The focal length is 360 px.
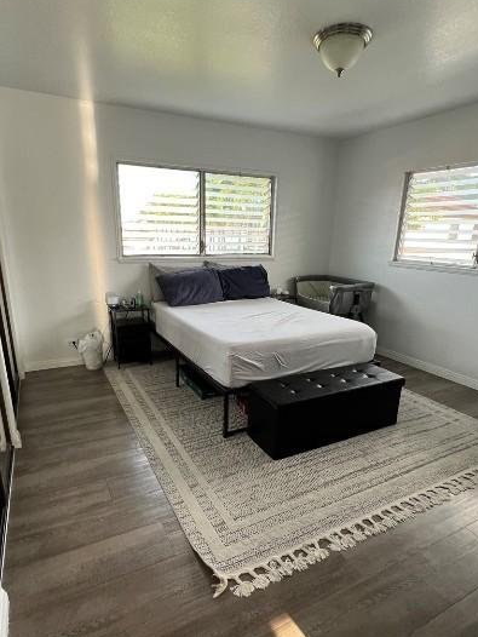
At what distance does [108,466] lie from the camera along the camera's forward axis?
218 cm

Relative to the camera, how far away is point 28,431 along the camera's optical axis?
2532 mm

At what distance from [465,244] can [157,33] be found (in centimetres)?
315

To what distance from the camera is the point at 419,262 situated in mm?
4060

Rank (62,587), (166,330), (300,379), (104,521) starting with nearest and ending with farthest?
(62,587) < (104,521) < (300,379) < (166,330)

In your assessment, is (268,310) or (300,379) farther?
(268,310)

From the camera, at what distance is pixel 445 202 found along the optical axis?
3819 mm

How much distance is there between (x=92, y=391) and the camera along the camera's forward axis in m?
3.24

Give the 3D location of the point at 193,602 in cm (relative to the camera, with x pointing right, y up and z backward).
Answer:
(-19, -114, -135)

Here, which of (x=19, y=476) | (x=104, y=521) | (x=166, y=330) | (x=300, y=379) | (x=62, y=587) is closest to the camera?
(x=62, y=587)

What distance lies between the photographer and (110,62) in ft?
9.12

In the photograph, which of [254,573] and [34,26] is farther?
[34,26]

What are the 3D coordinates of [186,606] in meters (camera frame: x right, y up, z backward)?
(-0.21, -1.14, -1.34)

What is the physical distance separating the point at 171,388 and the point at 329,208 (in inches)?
132

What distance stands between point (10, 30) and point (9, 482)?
8.91ft

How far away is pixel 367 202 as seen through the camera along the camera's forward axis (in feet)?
15.3

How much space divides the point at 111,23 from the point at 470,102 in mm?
3071

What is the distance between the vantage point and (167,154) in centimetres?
402

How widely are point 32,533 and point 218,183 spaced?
3830 millimetres

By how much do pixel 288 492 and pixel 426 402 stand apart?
183 centimetres

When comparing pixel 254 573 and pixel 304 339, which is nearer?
pixel 254 573

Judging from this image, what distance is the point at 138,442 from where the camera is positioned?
2449 mm

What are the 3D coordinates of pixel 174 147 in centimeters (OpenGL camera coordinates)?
(-69, 178, -404)
